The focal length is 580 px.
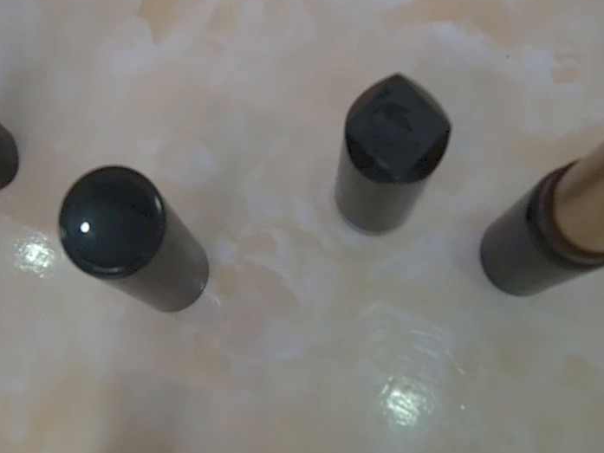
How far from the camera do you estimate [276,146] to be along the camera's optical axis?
0.159 m

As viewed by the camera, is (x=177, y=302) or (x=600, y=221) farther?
(x=177, y=302)

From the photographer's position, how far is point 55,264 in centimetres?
15.1

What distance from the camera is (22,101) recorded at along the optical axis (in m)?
0.162

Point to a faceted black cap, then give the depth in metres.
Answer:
[391, 153], 0.114 metres

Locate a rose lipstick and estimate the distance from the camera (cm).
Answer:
(596,203), 10.0 cm

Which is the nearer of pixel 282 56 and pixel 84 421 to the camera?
pixel 84 421

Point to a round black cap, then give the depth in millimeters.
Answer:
(133, 240), 104 millimeters

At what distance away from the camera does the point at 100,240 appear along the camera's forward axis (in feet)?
0.340

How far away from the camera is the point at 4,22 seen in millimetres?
168

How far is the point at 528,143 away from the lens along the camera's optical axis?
15.9cm

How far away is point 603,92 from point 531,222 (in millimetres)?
62

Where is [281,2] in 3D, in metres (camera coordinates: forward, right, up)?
(0.169, -0.006, 0.056)

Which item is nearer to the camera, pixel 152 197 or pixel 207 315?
pixel 152 197

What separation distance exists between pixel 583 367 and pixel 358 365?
56 millimetres

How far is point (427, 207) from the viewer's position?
0.506 ft

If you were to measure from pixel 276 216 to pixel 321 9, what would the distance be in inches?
2.17

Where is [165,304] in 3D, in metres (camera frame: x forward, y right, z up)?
(0.136, -0.033, -0.018)

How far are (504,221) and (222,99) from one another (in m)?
0.079

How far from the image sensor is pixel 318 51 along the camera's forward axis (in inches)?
6.52
